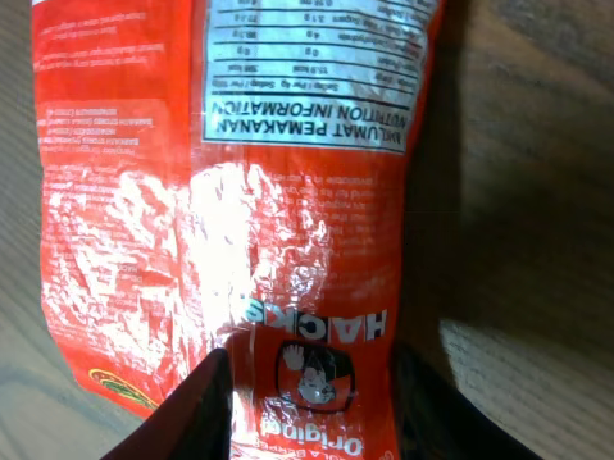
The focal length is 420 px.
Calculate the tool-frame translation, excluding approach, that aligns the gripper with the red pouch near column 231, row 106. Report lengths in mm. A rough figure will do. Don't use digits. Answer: left: thirteen millimetres / up: fifty-nine millimetres
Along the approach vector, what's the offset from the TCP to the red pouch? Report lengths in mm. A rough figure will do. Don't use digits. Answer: ten millimetres
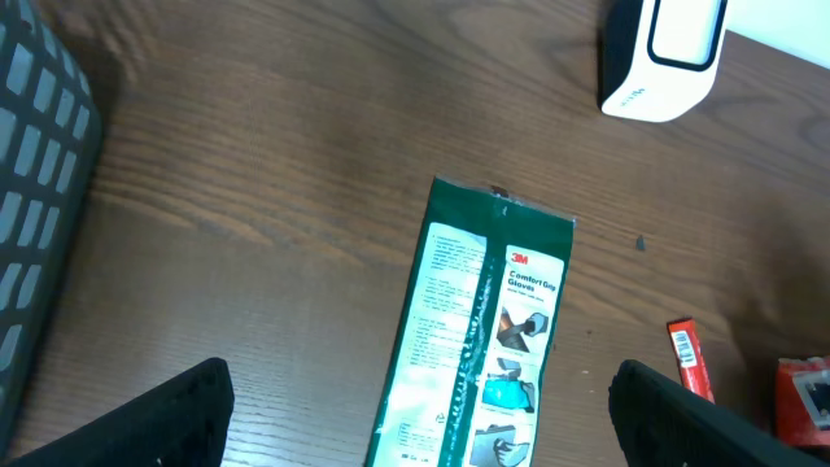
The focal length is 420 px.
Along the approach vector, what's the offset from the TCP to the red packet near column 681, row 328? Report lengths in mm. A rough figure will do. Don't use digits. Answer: two hundred fifty-seven millimetres
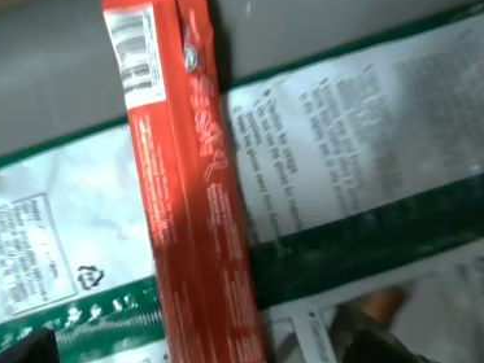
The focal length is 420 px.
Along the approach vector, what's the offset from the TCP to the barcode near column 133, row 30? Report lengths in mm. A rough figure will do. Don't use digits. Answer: sixty-nine millimetres
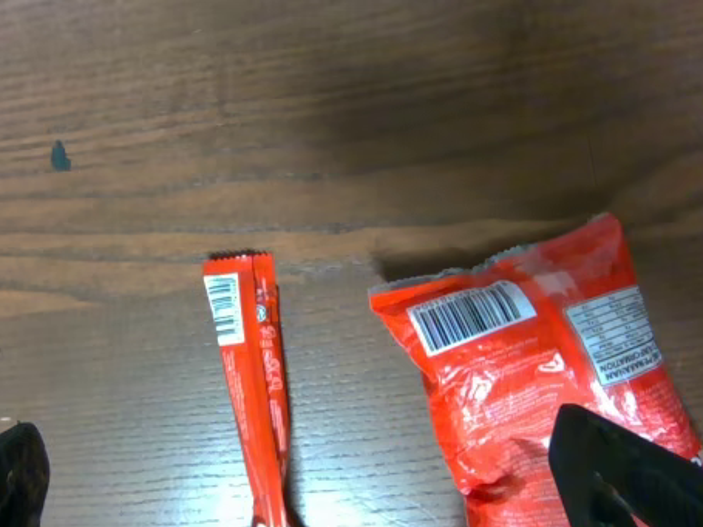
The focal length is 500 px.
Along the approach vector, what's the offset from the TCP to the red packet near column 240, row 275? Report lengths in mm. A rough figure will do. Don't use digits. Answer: one hundred forty-two millimetres
